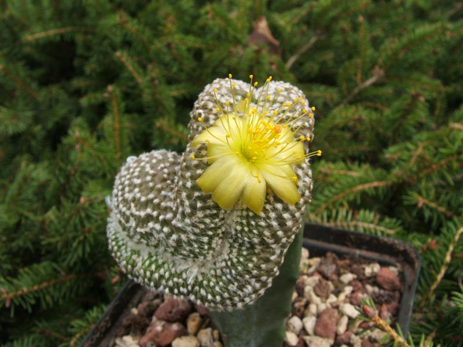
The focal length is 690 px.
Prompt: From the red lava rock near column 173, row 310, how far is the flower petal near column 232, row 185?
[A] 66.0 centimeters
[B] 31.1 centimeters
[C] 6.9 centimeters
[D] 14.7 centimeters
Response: C

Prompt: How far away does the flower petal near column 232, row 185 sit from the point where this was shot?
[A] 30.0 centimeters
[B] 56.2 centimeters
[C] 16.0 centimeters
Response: C

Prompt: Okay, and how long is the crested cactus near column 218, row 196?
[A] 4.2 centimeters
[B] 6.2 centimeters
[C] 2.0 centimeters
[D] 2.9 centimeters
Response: B

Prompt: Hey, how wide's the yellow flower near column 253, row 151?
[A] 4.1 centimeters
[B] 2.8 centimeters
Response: B

